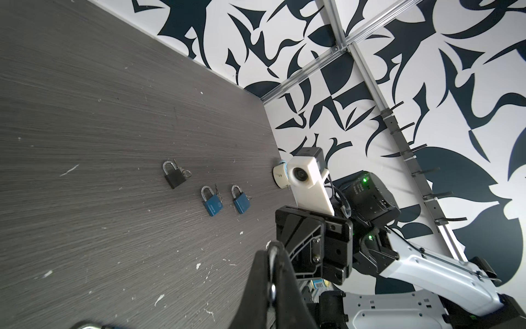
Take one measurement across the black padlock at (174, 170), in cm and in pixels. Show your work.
Physical span ≈ 5.2 cm
Edges: (168, 160), (182, 182)
Span in pixels = √((182 - 168)² + (182 - 160)²) = 26 px
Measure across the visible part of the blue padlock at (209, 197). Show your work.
Physical span ≈ 6.6 cm
Edges: (203, 187), (218, 212)
Span in pixels = √((218 - 203)² + (212 - 187)²) = 29 px
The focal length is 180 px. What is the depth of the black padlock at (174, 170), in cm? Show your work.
Depth = focal length × physical span / span in pixels = 180 × 5.2 / 26 = 36.0 cm
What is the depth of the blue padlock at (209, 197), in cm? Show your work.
Depth = focal length × physical span / span in pixels = 180 × 6.6 / 29 = 41.0 cm
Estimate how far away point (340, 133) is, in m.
0.78
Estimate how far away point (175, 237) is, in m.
0.33
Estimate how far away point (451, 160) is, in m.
0.60
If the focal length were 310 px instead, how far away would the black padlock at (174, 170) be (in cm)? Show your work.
Depth = focal length × physical span / span in pixels = 310 × 5.2 / 26 = 62.0 cm
